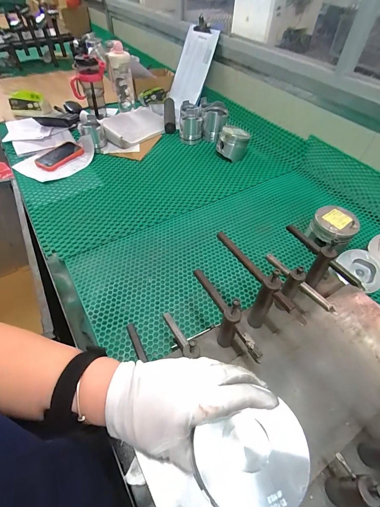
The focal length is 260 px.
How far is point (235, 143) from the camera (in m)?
0.867
